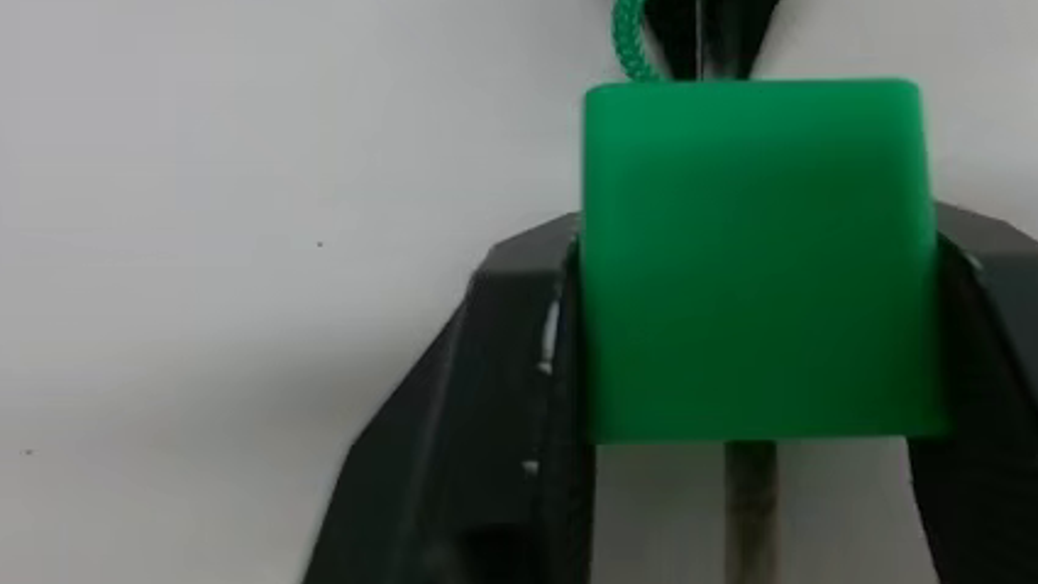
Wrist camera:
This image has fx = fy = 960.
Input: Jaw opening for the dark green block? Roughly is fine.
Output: 1 inch
